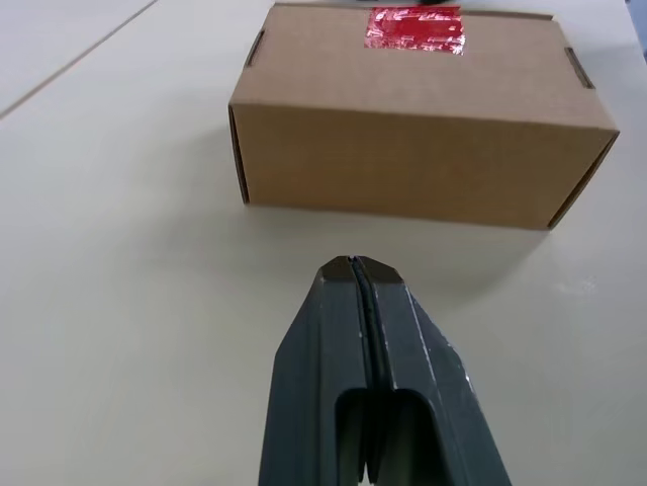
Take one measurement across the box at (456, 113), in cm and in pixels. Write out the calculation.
Physical size: about 15.6 cm
Endpoints: (232, 94), (616, 128)
Size in pixels = sqrt((616 - 232)^2 + (128 - 94)^2) = 386 px
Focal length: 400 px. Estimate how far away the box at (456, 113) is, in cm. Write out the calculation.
Distance = focal length * physical size / size in pixels = 400 * 15.6 / 386 = 16.2 cm
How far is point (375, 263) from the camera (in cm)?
8.5
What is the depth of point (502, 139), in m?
0.165
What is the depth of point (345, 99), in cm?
16.4
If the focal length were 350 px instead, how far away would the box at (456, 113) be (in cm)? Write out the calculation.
Distance = focal length * physical size / size in pixels = 350 * 15.6 / 386 = 14.1 cm
